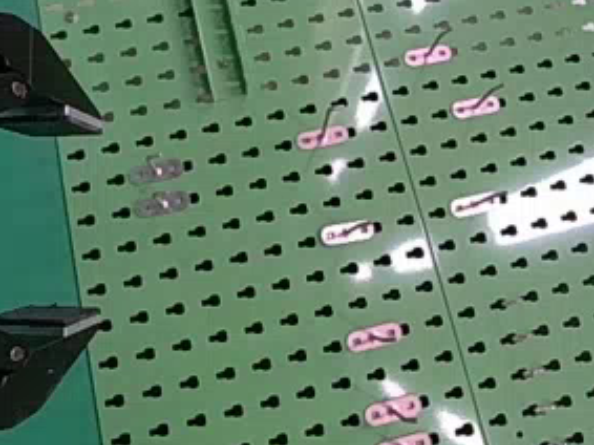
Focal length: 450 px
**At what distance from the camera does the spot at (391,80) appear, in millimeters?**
695

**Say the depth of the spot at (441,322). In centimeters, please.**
63.4

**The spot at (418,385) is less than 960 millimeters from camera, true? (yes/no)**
Yes.

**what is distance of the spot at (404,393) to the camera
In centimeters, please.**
60.5

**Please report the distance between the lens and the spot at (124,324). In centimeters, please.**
59.6

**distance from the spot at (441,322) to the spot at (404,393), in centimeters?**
11.1

